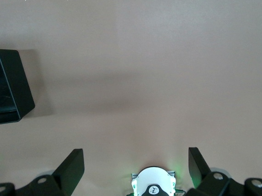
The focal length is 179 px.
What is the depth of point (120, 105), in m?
0.678
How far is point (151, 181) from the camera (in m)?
0.690
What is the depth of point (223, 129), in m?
0.707
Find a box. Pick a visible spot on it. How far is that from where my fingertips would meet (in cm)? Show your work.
Where the fingertips would meet: pixel (136, 151), depth ≈ 16.4 cm
Box: pixel (14, 86), depth ≈ 55.0 cm
Ahead = object depth - fingertip depth = 55.0 - 16.4 = 38.6 cm
Right of the fingertips ≈ -40.9 cm
Down from the fingertips ≈ -6.0 cm
Straight-line distance = sqrt(ahead^2 + right^2 + down^2) = sqrt(38.6^2 + (-40.9)^2 + (-6.0)^2) = 56.6 cm
